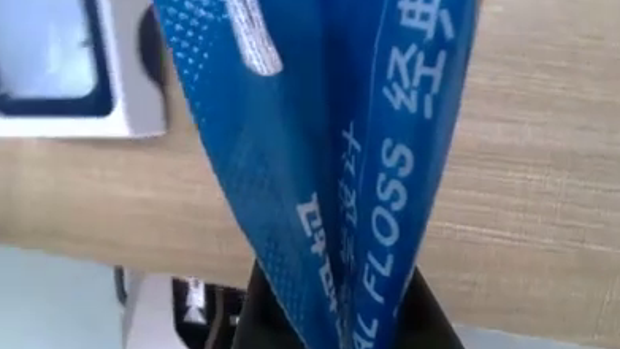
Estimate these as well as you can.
- The scanner at (45, 56): more than 50 centimeters from the lens or not?
- No
- How far back from the lens is pixel (311, 278)? Tell me briefly.
- Looks like 6.6 centimeters.
- From where this photo was taken, how far away is pixel (322, 306)? Tell me briefly.
- It's roughly 6.7 centimeters from the lens.
- Which one is closer up, pixel (370, 300) or pixel (99, 70)? Tell me briefly.
- Pixel (370, 300) is the nearer one.
- What's the camera depth reading for pixel (531, 86)? Tell me briefly.
- Around 26.6 centimeters.
- Please report the distance between the lens and pixel (100, 92). Tell me briefly.
- Its depth is about 25.9 centimeters.
